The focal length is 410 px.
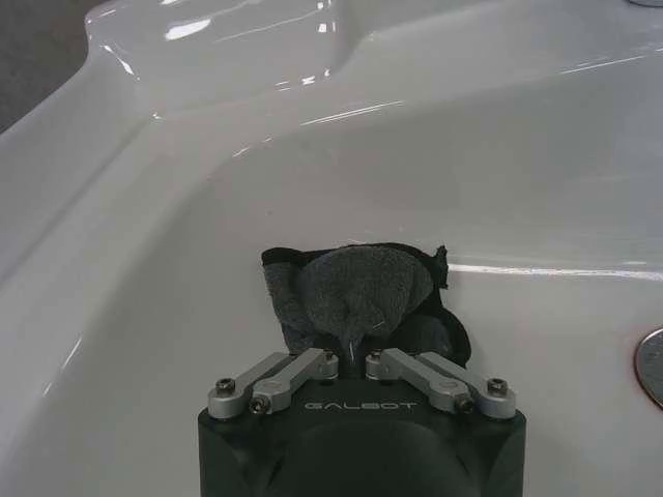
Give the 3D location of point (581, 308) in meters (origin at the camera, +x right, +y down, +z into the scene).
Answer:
(0.160, 0.035, 0.251)

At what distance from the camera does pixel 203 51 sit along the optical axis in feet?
1.000

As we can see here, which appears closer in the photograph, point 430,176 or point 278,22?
point 430,176

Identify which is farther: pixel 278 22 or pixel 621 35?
pixel 278 22

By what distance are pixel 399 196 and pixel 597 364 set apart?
154mm

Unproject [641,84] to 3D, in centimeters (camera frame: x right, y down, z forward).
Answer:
(15.5, -8.2, 19.6)

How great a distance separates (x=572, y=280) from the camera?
0.259 metres

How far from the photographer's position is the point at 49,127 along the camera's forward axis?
28.3 cm

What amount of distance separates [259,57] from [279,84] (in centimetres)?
2.5

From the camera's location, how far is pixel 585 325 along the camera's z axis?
0.807 ft

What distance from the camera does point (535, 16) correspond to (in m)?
0.237

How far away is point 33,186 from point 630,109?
1.172ft

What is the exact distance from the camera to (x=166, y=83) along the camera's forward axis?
32.2 centimetres

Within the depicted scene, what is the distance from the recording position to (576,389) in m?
0.232

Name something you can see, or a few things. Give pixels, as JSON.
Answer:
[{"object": "towel", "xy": [357, 291]}]

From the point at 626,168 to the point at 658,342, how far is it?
0.103 meters

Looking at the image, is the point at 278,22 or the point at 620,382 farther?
the point at 278,22

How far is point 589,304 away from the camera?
25.0 centimetres
